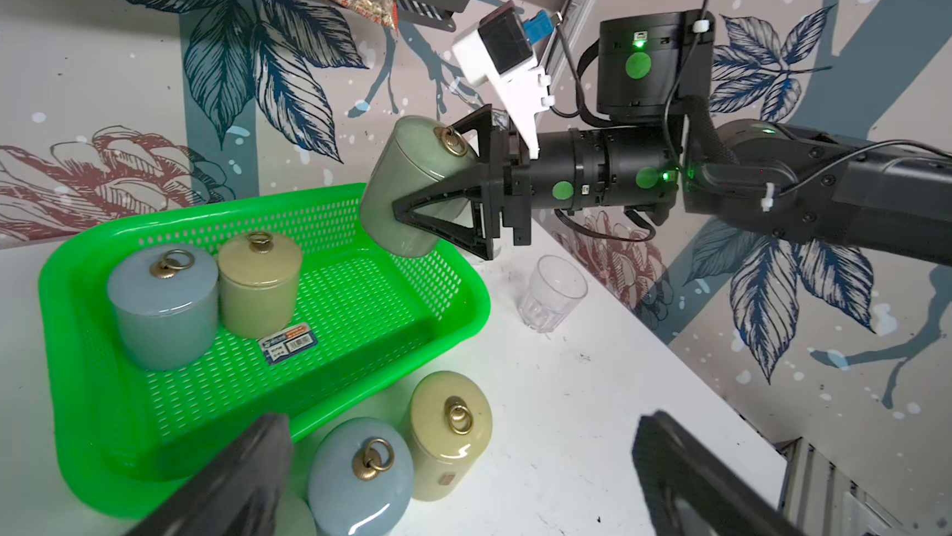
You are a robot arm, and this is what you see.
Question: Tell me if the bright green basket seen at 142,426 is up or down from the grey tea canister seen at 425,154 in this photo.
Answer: down

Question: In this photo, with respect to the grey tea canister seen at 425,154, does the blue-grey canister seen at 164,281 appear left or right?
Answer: left

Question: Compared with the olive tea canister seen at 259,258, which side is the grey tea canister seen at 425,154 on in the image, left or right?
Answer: right

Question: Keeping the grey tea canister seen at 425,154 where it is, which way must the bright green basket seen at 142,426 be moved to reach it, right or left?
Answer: right

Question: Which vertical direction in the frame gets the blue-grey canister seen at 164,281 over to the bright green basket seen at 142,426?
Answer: down

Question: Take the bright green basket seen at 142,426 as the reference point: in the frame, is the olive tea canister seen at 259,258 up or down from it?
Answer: up

